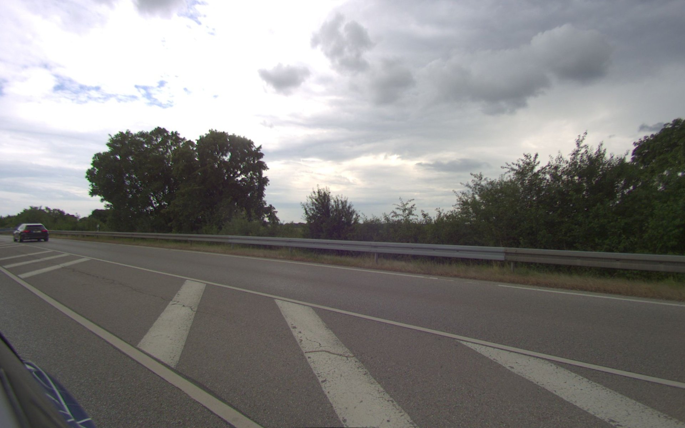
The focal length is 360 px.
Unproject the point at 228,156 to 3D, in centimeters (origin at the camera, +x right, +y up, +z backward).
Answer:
(-917, 466, -3002)

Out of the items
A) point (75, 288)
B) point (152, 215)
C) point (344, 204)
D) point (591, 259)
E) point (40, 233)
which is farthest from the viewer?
point (152, 215)

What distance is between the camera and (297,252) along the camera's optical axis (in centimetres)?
1374

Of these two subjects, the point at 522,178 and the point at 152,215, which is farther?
the point at 152,215

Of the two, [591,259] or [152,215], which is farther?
[152,215]

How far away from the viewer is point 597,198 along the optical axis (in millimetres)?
8967

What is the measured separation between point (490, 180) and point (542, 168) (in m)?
1.65

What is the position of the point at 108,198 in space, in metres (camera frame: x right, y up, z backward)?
(-19.62, 1.24, -30.60)

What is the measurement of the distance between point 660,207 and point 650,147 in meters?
22.7

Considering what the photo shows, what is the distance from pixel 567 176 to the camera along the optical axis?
369 inches

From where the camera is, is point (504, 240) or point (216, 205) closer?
point (504, 240)

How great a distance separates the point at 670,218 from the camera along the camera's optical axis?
25.3ft

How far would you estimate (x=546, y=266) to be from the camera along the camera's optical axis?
377 inches

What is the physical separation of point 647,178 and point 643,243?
186cm

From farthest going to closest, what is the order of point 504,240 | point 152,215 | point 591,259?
1. point 152,215
2. point 504,240
3. point 591,259

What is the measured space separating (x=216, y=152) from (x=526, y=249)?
25.7 metres

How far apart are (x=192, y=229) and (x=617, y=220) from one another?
2854 centimetres

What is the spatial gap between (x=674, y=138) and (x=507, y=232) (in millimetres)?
21788

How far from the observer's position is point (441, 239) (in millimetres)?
11519

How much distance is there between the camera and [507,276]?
8359 mm

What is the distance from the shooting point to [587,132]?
9.20 meters

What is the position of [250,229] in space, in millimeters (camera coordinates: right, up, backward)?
(-4590, -868, -18882)

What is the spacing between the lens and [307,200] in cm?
1503
